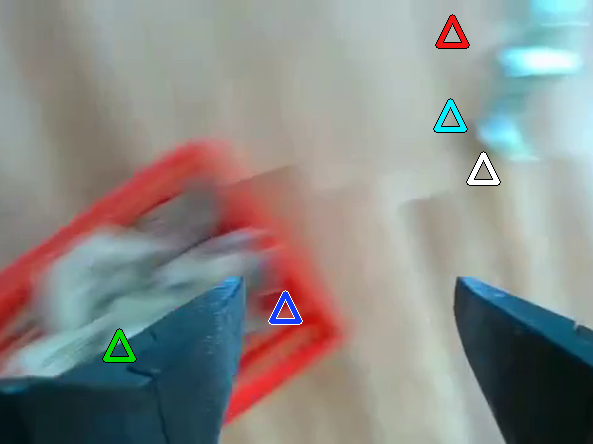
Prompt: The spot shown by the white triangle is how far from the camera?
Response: approx. 9 inches

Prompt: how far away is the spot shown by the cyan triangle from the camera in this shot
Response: approx. 9 inches

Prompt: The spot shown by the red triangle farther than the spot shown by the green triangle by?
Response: approx. 6 inches

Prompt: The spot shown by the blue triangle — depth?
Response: approx. 9 inches

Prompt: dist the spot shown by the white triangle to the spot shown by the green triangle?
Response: approx. 9 inches

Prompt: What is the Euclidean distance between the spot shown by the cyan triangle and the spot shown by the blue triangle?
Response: approx. 6 inches

